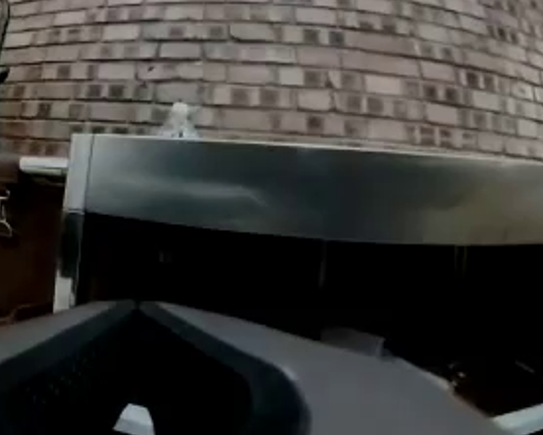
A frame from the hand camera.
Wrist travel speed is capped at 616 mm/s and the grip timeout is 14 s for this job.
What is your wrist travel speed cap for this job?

616 mm/s

Can you estimate how far the point at column 357, row 189 is from pixel column 109, row 52? Use cm. Roughly is fine. Digits only.

76

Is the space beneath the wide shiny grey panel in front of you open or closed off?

Open, with a dark interior

Looking at this photo, is pixel column 408, row 42 or pixel column 138, row 152 farther from where the picture was taken?

pixel column 408, row 42

Give me the range from the camera to the point at column 357, row 189. Use cm. Roughly is fine. Digits only.

27

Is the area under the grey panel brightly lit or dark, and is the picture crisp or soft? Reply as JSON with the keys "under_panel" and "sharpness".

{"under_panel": "dark", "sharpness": "soft"}

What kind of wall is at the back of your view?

A brick wall

